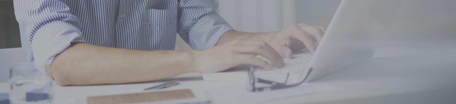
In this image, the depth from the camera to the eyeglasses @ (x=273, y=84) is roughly 1.21 meters.
